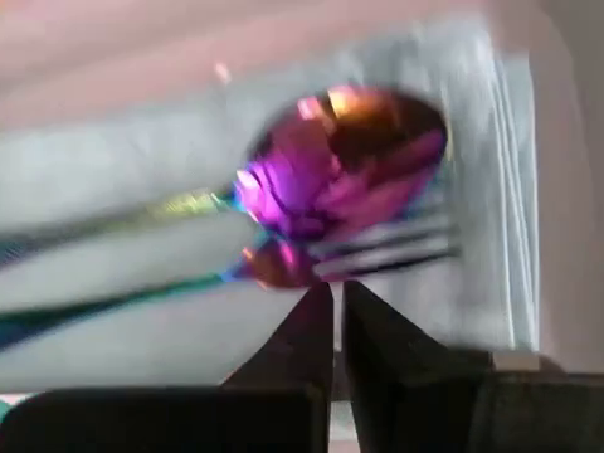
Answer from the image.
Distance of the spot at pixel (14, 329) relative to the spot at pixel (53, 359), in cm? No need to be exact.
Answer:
Approximately 2 centimetres
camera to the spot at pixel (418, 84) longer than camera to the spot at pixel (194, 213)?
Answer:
No
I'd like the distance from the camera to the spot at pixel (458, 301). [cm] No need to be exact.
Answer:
Approximately 12 centimetres
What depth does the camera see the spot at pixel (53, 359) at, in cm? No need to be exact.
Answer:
Approximately 15 centimetres
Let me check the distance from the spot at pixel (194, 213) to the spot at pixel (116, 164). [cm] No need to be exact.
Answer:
Approximately 4 centimetres
